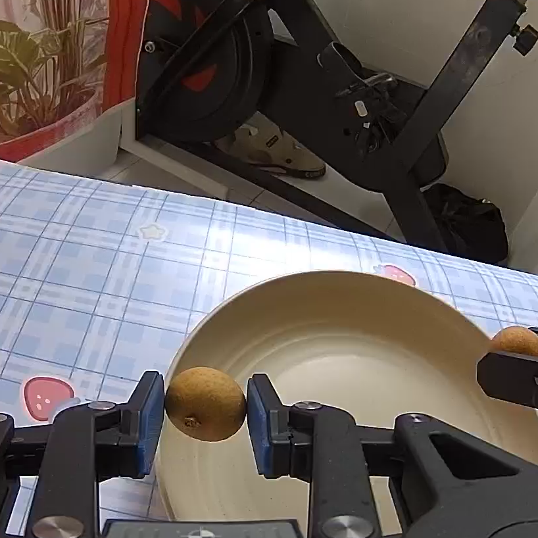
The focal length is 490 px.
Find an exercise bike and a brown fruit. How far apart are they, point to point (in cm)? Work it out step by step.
Exercise bike: pixel (214, 63), depth ≈ 97.1 cm
Brown fruit: pixel (203, 398), depth ≈ 14.9 cm
Offset across the image ≈ 46.4 cm
Depth offset = 97.1 − 14.9 = 82.2 cm
Straight-line distance = √(offset across the image² + depth offset²) = √(46.4² + 82.2²) = 94.4 cm
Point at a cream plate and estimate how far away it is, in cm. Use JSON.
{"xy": [367, 345], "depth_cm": 25.2}
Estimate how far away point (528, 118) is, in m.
0.906
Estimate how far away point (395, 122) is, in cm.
84.2
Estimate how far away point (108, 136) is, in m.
1.027
